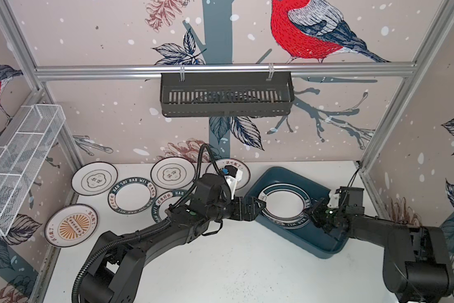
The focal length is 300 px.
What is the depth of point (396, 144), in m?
1.056
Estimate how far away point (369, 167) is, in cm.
124.4
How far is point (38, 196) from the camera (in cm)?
98.8
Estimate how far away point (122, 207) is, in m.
1.098
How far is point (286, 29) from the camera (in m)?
0.883
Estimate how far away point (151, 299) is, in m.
0.884
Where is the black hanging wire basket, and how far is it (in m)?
(181, 95), 0.953 m
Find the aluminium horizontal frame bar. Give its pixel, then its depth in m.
(39, 70), 0.935 m
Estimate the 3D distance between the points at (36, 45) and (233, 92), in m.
0.644
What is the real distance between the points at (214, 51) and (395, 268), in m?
0.765
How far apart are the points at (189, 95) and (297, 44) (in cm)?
36.5
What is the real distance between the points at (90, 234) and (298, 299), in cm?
69.6
